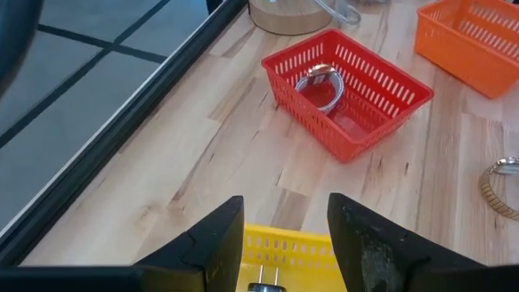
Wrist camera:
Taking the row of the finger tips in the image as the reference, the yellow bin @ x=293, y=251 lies below it.
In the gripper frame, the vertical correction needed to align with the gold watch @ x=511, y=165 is 5.0 cm down.
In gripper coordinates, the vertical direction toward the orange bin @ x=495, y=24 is up.
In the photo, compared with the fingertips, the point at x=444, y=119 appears higher.
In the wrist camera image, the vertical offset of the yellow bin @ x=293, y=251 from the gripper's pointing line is 9.0 cm down.
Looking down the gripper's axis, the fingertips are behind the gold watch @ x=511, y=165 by 17.4 cm.
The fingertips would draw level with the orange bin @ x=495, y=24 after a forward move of 32.2 cm.
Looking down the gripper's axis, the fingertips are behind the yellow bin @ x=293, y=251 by 8.9 cm.
